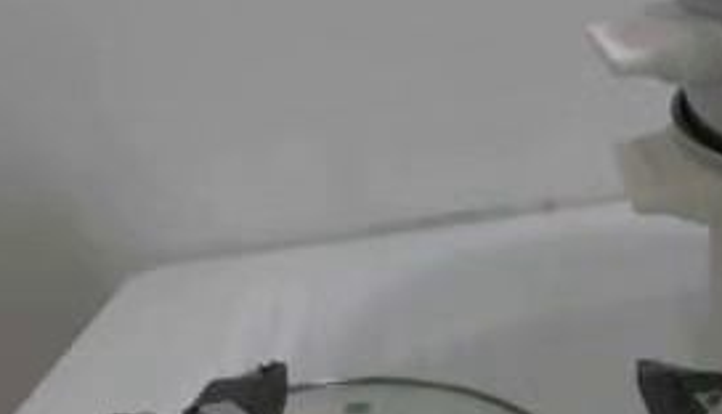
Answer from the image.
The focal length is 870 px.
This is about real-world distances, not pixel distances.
- Now find how far the point at x=264, y=1 is from the point at x=309, y=221. Answer in a sentence.
- Between the point at x=309, y=221 and the point at x=264, y=1, the distance is 184 mm.
- what depth is the point at x=264, y=1 at
Answer in a sentence.
- The distance from the camera to the point at x=264, y=1 is 675 mm.
- I want to know how far the point at x=463, y=218 is from the camera. Answer in a sentence.
- The point at x=463, y=218 appears at a camera distance of 718 mm.
- Estimate depth: the point at x=309, y=221. Answer in a sentence.
- The depth at the point at x=309, y=221 is 736 mm.
- Find the distance between the point at x=553, y=303 and the point at x=107, y=1. Answer in a sentence.
- The point at x=553, y=303 and the point at x=107, y=1 sit about 413 mm from each other.
- Give an estimate of the distance between the point at x=463, y=218 and the point at x=630, y=165. Answer in a sentence.
- In the real scene, the point at x=463, y=218 and the point at x=630, y=165 are separated by 337 mm, point to point.
